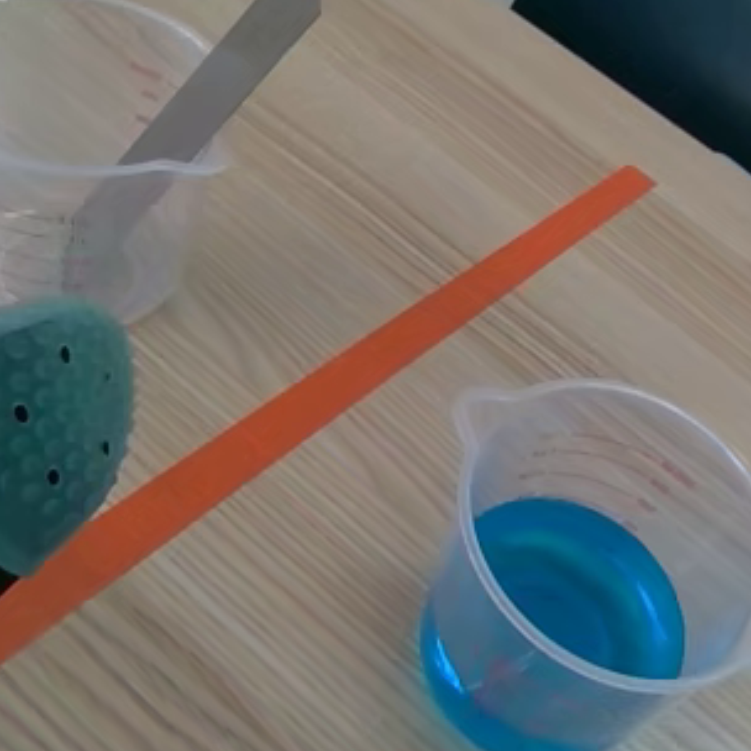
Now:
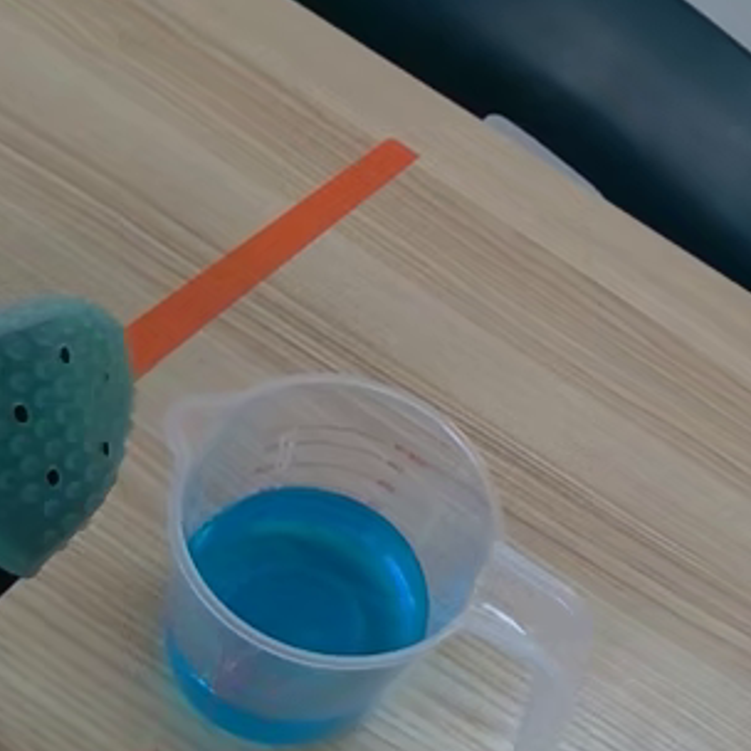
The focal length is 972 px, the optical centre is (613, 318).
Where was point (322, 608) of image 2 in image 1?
[570, 628]
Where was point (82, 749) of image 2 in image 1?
[334, 743]
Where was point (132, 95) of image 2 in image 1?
[392, 107]
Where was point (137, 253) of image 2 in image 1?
[394, 256]
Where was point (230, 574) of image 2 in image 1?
hidden
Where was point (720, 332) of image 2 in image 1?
out of view
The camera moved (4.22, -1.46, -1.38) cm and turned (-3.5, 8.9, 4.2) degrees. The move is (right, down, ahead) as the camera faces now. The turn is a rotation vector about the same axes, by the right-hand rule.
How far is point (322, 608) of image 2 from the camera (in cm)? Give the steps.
In image 1: (570, 628)
Lens distortion: small
Corrected for the turn = (570, 628) rotated by (3.5, -8.9, -4.2) degrees = (440, 576)
Shift in x = 440 - 322 = 118 px
Pixels from centre = 440 - 613 = -173 px
Depth = (focal length × move right - pixels from centre × move ahead) / shift = (972 × 4.22 - (-173) × (-1.38)) / 118 = (4101.84 - 238.74) / 118 = 3863.1 / 118 = 32.7 cm
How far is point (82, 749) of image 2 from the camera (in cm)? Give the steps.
In image 1: (334, 743)
Lens distortion: too large to triangulate
Estimated depth ≈ 27.8 cm
